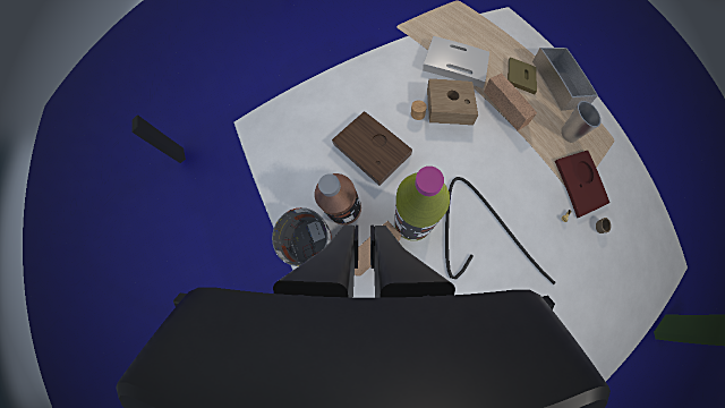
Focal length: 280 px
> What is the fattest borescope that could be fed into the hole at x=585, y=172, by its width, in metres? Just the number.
0.053
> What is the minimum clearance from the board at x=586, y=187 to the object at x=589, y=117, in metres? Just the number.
0.028
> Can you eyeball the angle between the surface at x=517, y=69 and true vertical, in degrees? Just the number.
90
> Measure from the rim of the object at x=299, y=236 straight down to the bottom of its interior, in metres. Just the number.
0.066
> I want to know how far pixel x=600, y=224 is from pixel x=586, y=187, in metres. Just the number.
0.088
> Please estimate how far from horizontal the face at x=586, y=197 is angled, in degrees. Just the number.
0
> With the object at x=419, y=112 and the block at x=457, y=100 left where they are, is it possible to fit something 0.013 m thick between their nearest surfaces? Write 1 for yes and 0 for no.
0
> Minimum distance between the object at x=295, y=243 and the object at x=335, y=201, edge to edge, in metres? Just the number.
0.009
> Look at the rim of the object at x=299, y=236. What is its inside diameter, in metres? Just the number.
0.093
